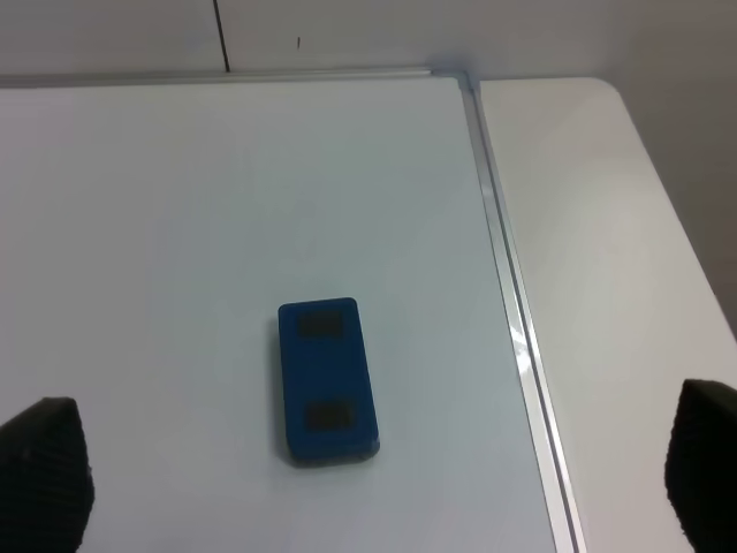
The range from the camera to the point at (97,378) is 476 millimetres.
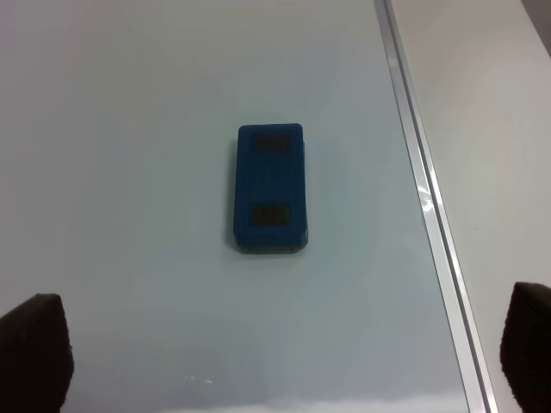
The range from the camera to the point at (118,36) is 584 millimetres.
